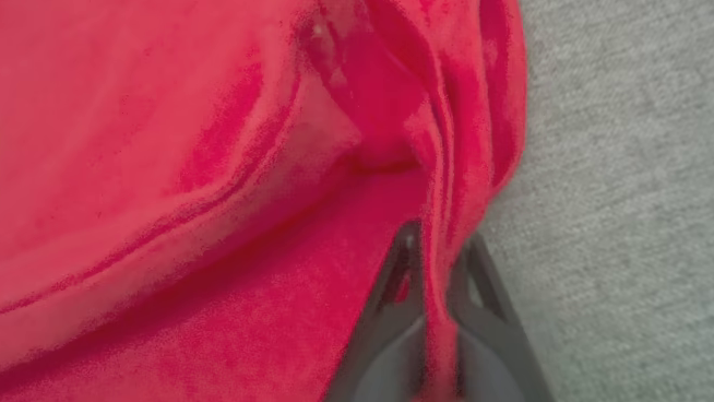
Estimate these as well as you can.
Q1. The garment at [102, 130] is less than 30 centimetres from camera, true?
1. No
2. Yes
A1. 2.

Q2. Point [494, 309] is less than 6 centimetres from camera, true?
1. Yes
2. No
A2. 2.

Q3. Point [464, 245] is less than 20 centimetres from camera, true?
1. Yes
2. No
A3. 1.

Q4. Point [317, 349] is less than 4 centimetres from camera, true?
1. No
2. Yes
A4. 1.

